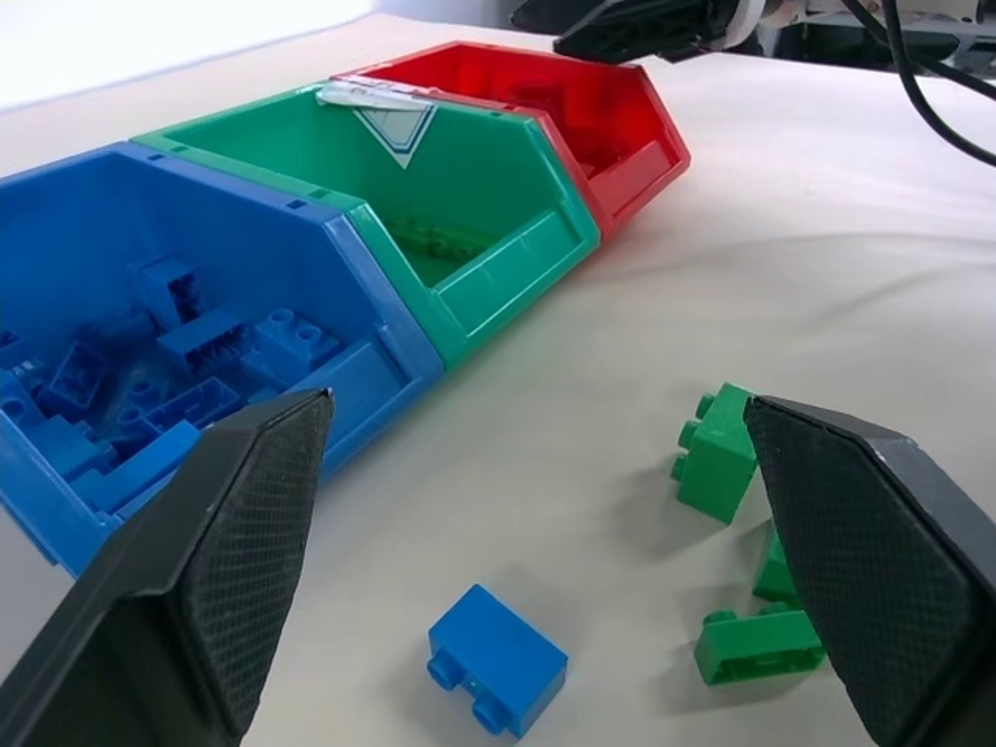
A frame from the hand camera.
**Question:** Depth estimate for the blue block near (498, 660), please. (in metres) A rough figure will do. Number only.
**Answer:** 0.15

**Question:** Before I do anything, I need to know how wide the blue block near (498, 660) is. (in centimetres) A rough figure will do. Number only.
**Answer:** 2

